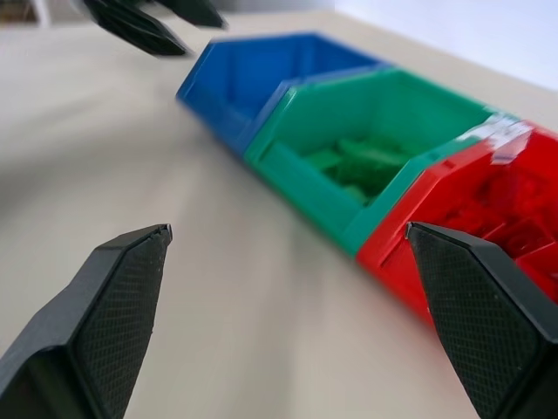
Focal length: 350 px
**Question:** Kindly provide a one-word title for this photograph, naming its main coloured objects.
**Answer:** Bins

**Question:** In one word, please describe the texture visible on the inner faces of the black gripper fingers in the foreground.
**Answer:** Textured

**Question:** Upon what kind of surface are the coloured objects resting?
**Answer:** A pale, smooth tabletop

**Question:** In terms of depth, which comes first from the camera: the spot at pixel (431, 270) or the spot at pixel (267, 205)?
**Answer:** The spot at pixel (431, 270)

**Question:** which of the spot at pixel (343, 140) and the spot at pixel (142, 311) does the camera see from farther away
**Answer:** The spot at pixel (343, 140)

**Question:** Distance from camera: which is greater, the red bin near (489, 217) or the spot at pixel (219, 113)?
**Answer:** The spot at pixel (219, 113)

